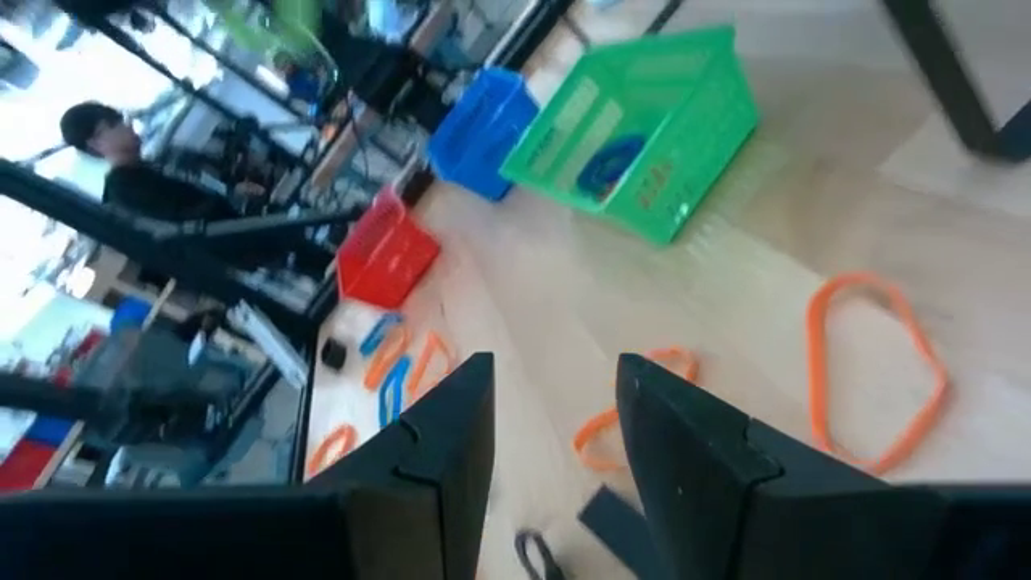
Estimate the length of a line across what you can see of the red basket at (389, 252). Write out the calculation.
True span ≈ 10.0 cm
Edges: (353, 297), (412, 219)
Span in the image = √((412 − 353)² + (297 − 219)²) = 98 px
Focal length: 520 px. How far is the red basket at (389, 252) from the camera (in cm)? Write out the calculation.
Distance = focal length × true span / span in the image = 520 × 10.0 / 98 = 53.1 cm
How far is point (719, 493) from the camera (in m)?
0.067
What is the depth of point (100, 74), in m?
2.955
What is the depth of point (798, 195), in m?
0.242
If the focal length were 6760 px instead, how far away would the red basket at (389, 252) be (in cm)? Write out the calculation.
Distance = focal length × true span / span in the image = 6760 × 10.0 / 98 = 689.8 cm
